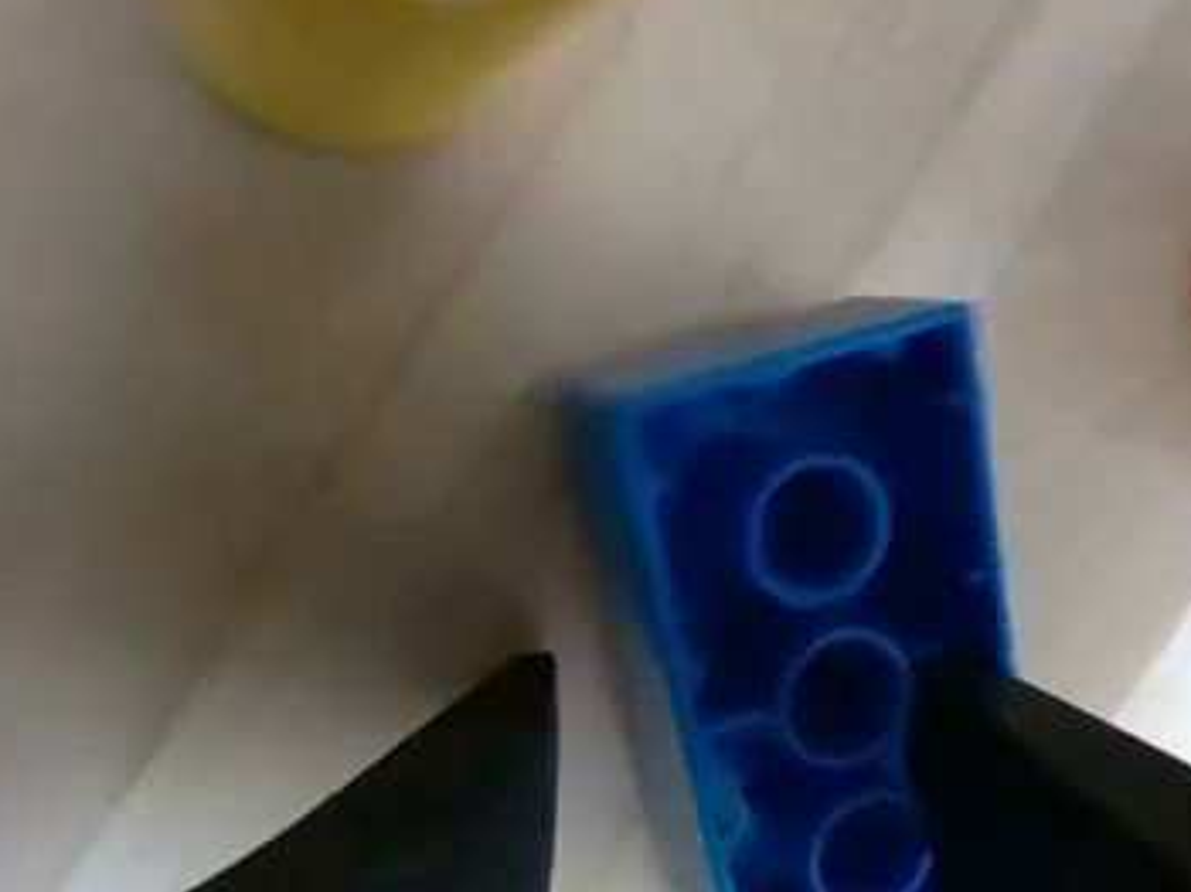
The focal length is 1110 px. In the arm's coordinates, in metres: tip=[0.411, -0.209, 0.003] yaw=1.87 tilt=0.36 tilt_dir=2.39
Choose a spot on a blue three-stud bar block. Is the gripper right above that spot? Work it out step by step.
Blue three-stud bar block: pixel (818, 682)
Spot straight below the gripper: (721, 718)
Offset right in the picture ≈ 0.003 m
Offset up in the picture ≈ 0.007 m
Picture right, in the arm's axes = (cos(yaw), sin(yaw)) = (cos(1.87), sin(1.87)) = (-0.295, 0.956)
Picture up, in the arm's axes = (-sin(yaw), cos(yaw)) = (-0.956, -0.295)
Move = offset right · picture right + offset up · picture up = 0.003 · (-0.295, 0.956) + 0.007 · (-0.956, -0.295) = (-0.008, 0.001) m
New position = tip + move = (0.411, -0.209) + (-0.008, 0.001) = (0.403, -0.208) m
Length of the move = √((-0.008)² + 0.001²) = 0.008 m
Lined up (within 0.02 m)? 0.008 < 0.02, so yes
